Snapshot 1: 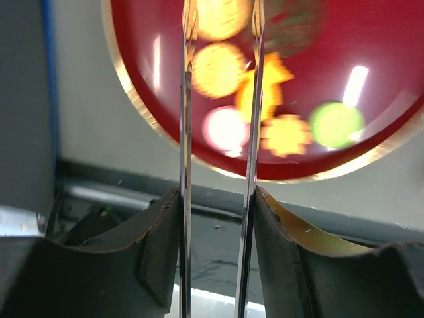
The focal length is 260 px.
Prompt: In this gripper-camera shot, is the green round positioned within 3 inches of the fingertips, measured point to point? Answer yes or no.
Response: no

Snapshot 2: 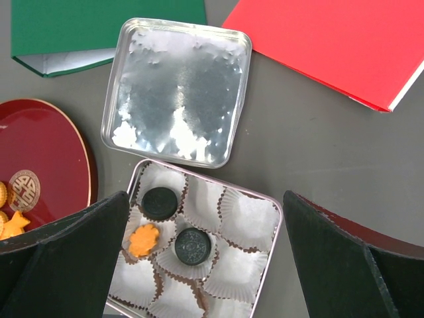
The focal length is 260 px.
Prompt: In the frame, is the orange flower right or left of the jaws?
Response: left

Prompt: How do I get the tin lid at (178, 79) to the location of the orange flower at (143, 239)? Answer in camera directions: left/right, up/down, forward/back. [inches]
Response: left 1.7 inches, down 8.3 inches, back 0.9 inches

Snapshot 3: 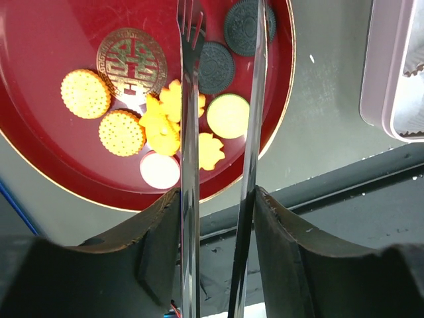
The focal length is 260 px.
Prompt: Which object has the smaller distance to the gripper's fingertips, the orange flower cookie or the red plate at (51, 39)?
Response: the orange flower cookie

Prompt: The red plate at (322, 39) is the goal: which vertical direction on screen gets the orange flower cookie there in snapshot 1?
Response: up

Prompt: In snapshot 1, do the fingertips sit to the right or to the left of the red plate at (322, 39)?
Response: left

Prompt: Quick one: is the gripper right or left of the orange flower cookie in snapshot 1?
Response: left

